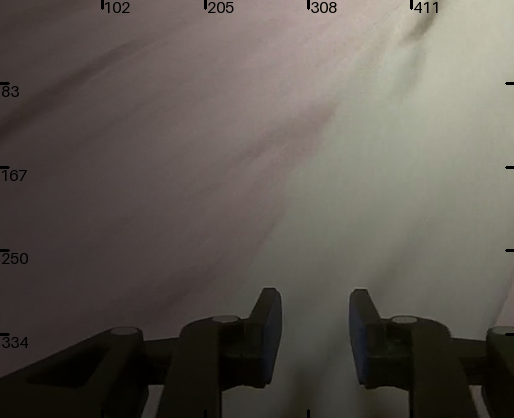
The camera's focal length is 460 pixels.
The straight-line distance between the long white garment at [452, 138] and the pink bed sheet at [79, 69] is 288 millimeters.
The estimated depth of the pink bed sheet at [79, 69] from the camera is 339 millimeters.
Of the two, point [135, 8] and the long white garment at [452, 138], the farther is point [135, 8].
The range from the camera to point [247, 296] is 273 millimeters.
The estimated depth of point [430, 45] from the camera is 333 millimeters.
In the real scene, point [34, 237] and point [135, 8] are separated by 205 millimeters, point to point.
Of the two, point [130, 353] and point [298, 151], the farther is point [298, 151].
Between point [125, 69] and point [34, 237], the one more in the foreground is point [34, 237].
